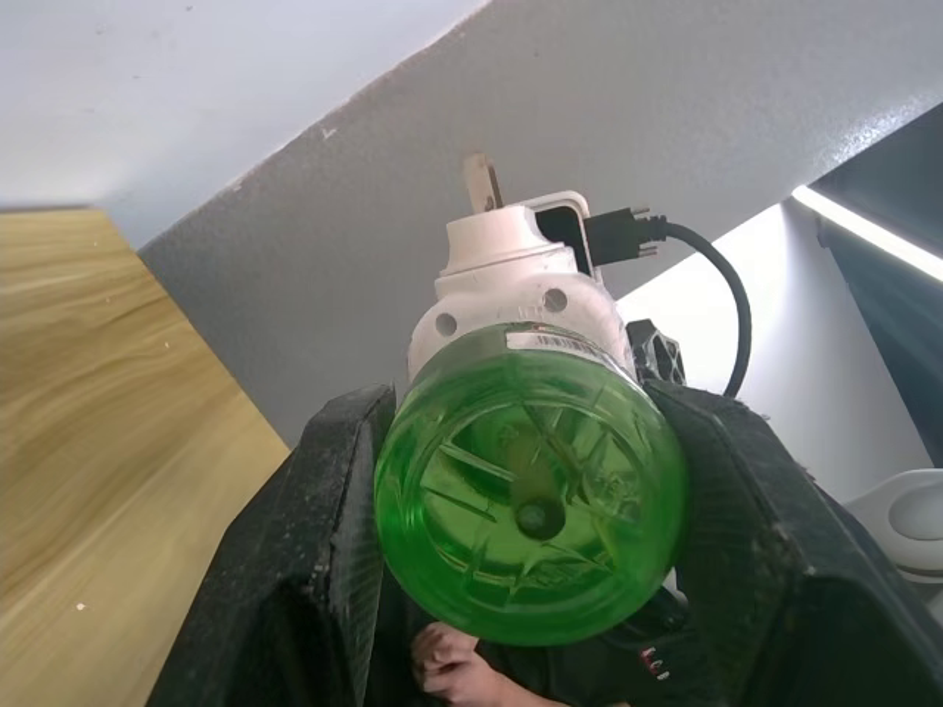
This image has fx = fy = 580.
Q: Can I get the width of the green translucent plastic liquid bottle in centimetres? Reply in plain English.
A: The width across the green translucent plastic liquid bottle works out to 4.1 centimetres.
